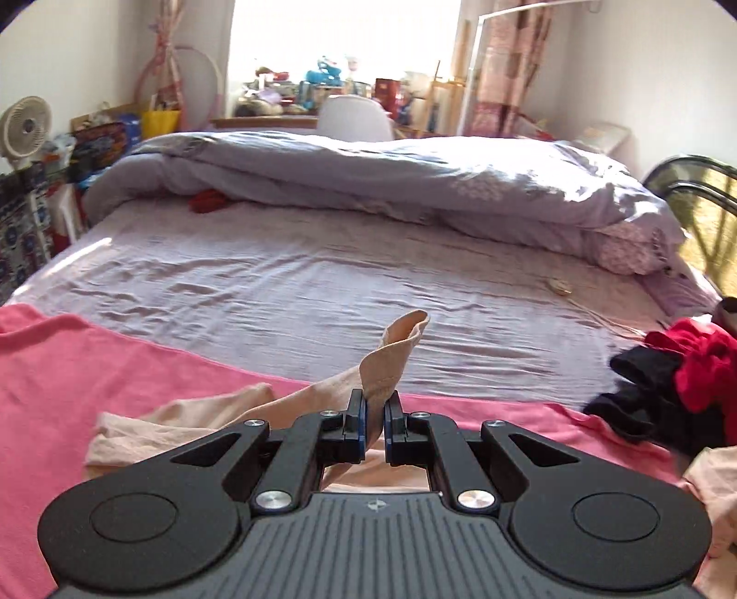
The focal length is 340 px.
<question>Looking at this photo, what's the depth of the bed sheet @ (285, 277), in meters? No need to be exact.</question>
<answer>Roughly 0.60 metres</answer>
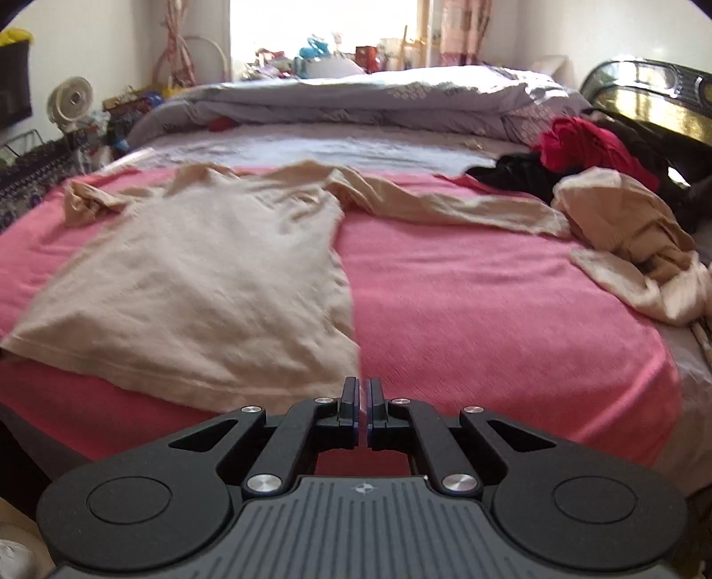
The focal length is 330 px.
<question>Looking at this photo, what's the depth of the red garment @ (587, 147), in meters? No need to be exact.</question>
<answer>Roughly 0.46 metres</answer>
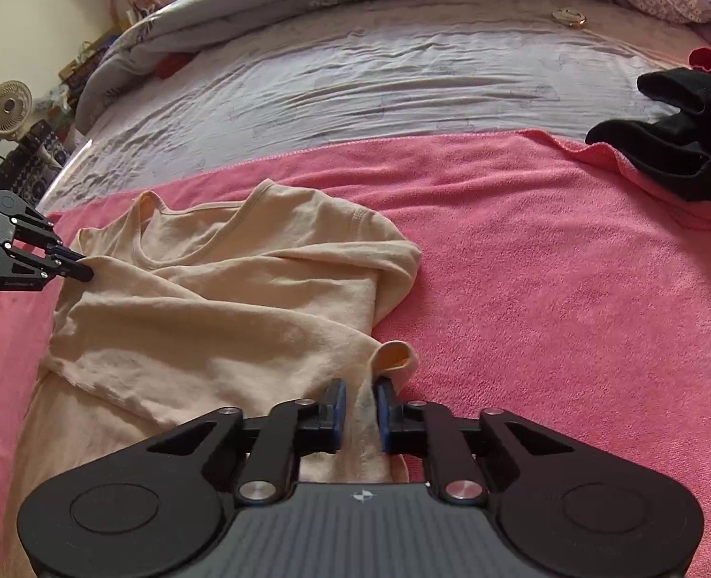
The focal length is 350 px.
<question>Looking at this photo, what's the depth of the spot at (251, 127), in meters? No need to be exact.</question>
<answer>Roughly 0.38 metres</answer>
